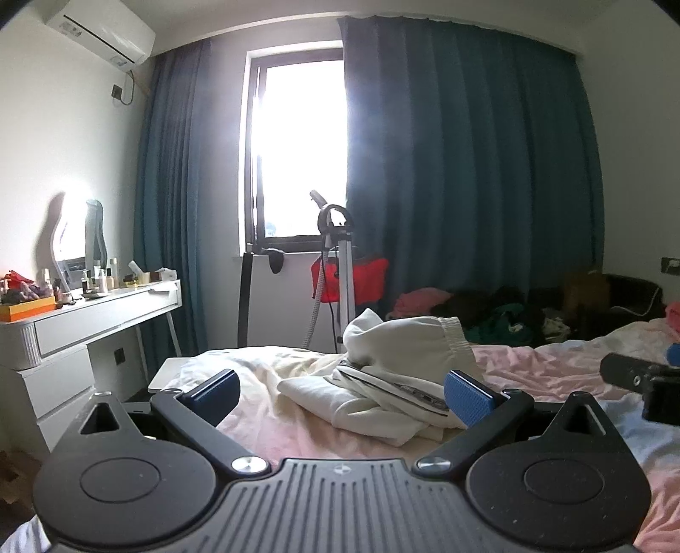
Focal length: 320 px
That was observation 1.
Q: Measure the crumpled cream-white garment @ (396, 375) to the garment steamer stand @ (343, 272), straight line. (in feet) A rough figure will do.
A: Around 3 ft
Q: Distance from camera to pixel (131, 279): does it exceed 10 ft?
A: No
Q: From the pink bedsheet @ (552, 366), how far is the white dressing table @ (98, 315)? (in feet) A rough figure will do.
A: Around 5 ft
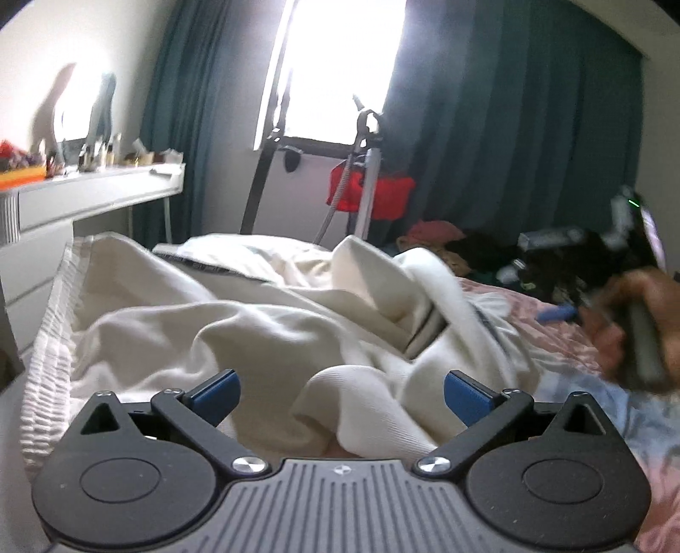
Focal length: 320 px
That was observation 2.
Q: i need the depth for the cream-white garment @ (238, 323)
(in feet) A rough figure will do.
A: Around 1 ft
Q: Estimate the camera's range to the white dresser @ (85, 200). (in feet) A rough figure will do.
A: Around 3 ft
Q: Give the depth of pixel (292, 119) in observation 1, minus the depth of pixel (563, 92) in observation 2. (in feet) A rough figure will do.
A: 2 ft
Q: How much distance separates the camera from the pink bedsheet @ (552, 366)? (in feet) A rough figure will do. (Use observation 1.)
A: Around 2 ft
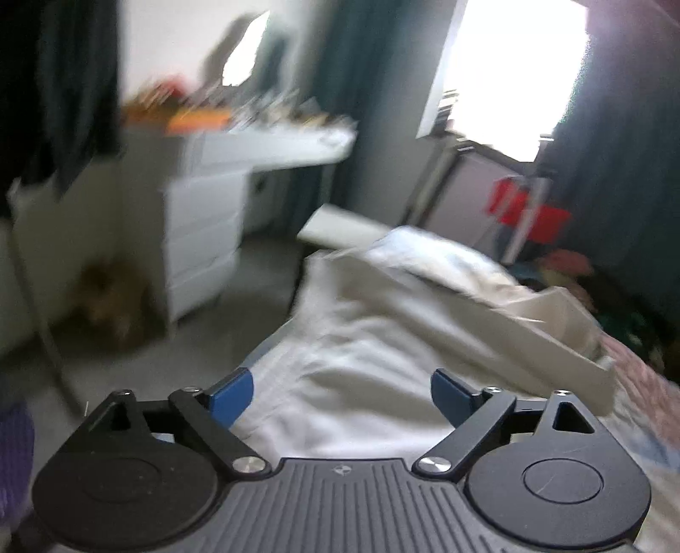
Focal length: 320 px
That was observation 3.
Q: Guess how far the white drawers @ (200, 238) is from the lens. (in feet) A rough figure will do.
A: Around 3 ft
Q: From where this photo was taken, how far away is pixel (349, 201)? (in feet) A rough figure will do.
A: Around 6 ft
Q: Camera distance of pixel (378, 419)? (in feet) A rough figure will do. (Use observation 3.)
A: Around 1 ft
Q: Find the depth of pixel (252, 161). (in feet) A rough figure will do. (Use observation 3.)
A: Around 4 ft
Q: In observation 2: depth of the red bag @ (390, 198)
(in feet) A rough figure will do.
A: Around 4 ft
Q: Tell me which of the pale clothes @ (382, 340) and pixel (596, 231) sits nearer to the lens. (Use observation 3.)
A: The pale clothes @ (382, 340)
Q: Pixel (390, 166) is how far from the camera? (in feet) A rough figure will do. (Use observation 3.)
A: Around 6 ft
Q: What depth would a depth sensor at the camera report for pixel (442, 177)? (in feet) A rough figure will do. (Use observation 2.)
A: Around 5 ft
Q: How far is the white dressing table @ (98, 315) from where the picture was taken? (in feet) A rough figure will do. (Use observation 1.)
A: Around 3 ft
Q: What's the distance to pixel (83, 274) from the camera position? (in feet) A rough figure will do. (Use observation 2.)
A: Around 1 ft
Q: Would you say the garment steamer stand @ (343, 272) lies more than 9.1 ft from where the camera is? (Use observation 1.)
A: No
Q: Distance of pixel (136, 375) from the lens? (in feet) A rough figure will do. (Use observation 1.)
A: Around 6 ft
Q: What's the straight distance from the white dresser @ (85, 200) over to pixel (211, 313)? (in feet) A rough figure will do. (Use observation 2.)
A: Around 4 ft
